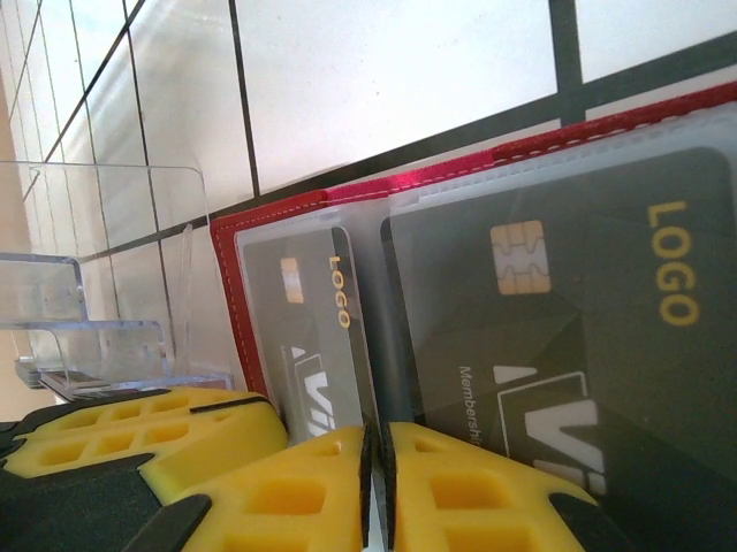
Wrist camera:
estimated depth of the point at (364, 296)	9.1 cm
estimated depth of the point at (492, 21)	7.8 cm
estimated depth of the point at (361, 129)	10.5 cm
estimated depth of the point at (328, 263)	9.6 cm
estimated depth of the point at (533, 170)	6.5 cm
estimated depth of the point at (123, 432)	11.8 cm
